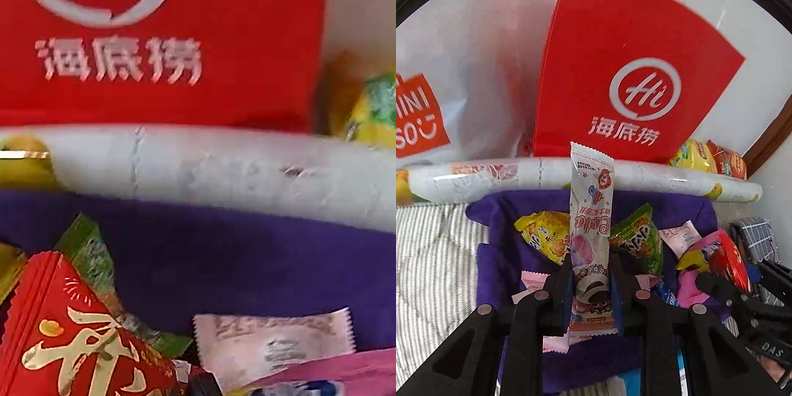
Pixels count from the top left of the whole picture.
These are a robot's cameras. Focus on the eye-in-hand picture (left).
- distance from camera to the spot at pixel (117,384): 3.4 in
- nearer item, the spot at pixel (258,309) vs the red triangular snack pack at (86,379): The red triangular snack pack at (86,379)
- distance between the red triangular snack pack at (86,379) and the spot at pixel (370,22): 13.2 in
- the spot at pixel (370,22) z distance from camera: 12.6 in
